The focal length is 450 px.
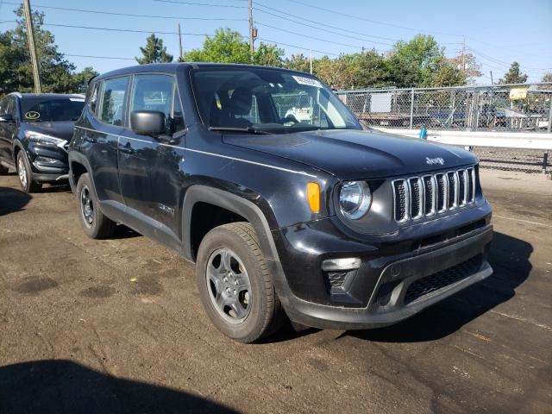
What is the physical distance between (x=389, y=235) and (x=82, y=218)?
4289 millimetres

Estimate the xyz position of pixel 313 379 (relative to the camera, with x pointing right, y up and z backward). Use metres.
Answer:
(0.23, -1.04, -2.74)

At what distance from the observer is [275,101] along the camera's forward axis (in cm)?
400

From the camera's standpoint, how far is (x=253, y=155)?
2893mm

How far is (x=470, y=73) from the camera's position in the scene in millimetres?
74562

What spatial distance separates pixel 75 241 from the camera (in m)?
5.48

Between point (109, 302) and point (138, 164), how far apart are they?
1.20m

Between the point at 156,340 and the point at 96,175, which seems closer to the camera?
the point at 156,340

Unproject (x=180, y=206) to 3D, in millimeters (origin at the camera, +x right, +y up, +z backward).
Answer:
(-720, 3, -3430)

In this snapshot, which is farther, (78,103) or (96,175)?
(78,103)

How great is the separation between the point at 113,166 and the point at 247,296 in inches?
88.8

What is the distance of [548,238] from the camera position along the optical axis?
5746mm

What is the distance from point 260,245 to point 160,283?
181cm

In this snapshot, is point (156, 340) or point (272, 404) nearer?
point (272, 404)

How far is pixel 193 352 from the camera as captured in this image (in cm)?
302

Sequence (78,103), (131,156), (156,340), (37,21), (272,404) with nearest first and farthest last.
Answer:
(272,404) < (156,340) < (131,156) < (78,103) < (37,21)

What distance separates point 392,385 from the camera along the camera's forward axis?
2.67m

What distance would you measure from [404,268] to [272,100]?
2040 millimetres

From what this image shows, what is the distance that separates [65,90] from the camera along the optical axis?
5578cm

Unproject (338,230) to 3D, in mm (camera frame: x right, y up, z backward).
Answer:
(342, -130, -2480)

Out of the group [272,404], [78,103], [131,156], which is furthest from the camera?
[78,103]

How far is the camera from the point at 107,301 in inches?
149

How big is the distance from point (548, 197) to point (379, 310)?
7423 mm
